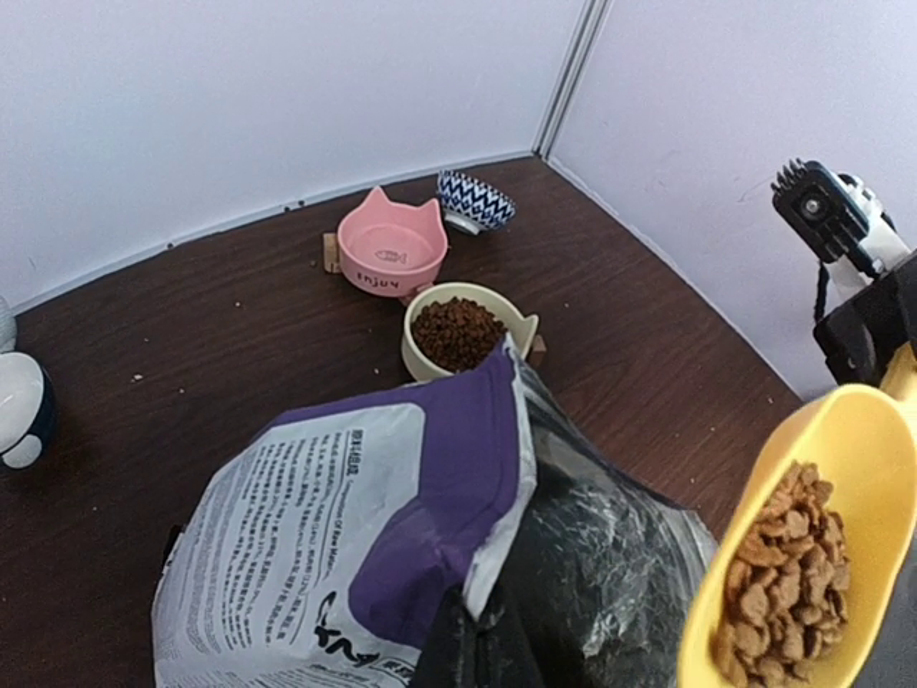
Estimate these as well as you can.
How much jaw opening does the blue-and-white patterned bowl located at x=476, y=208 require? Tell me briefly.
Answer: I'd say 3.9 inches.
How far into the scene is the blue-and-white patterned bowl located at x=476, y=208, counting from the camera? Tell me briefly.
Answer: 23.0 inches.
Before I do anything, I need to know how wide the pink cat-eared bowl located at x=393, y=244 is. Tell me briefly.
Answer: 5.0 inches or so.
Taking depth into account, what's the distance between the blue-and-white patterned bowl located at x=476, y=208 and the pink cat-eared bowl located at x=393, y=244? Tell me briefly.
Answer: Close to 4.5 inches.
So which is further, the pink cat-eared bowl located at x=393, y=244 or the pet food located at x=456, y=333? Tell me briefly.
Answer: Looks like the pink cat-eared bowl.
